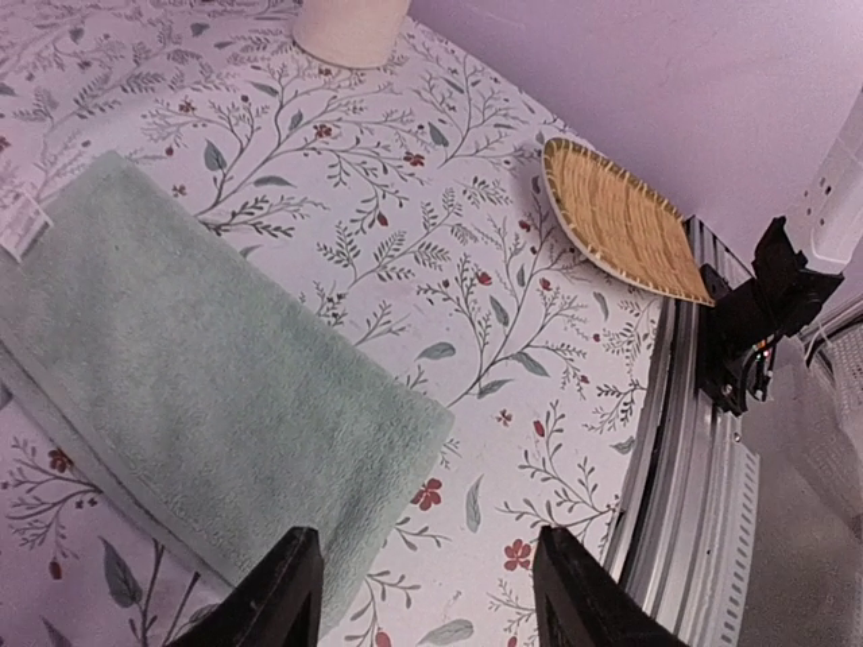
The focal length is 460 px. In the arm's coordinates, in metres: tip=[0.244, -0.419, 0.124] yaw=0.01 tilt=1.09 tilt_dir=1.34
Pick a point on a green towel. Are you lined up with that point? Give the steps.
Green towel: at (225, 418)
Where the gripper would land if lowered vertically: (331, 564)
Gap right in the image ~ -0.051 m
Gap up in the image ~ 0.058 m
Image right, in the arm's axes = (cos(yaw), sin(yaw)) = (cos(0.01), sin(0.01)) = (1.000, 0.010)
Image up, in the arm's axes = (-sin(yaw), cos(yaw)) = (-0.010, 1.000)
Move = gap right * image right + gap up * image up = -0.051 * (1.000, 0.010) + 0.058 * (-0.010, 1.000) = (-0.052, 0.057) m
Target = tip + move = (0.244, -0.419) + (-0.052, 0.057) = (0.192, -0.362) m
Length of the move = sqrt((-0.052)**2 + 0.057**2) = 0.077 m
Lined up (within 0.02 m)? 0.077 >= 0.02, so no
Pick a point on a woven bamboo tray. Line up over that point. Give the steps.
Woven bamboo tray: at (615, 219)
Where the gripper would land if lowered vertically: (331, 564)
Gap right in the image ~ 0.248 m
Gap up in the image ~ 0.309 m
Image right, in the arm's axes = (cos(yaw), sin(yaw)) = (cos(0.01), sin(0.01)) = (1.000, 0.010)
Image up, in the arm's axes = (-sin(yaw), cos(yaw)) = (-0.010, 1.000)
Move = gap right * image right + gap up * image up = 0.248 * (1.000, 0.010) + 0.309 * (-0.010, 1.000) = (0.245, 0.311) m
Target = tip + move = (0.244, -0.419) + (0.245, 0.311) = (0.489, -0.108) m
Length of the move = sqrt(0.245**2 + 0.311**2) = 0.396 m
Lined up already (within 0.02 m)? 0.396 >= 0.02, so no
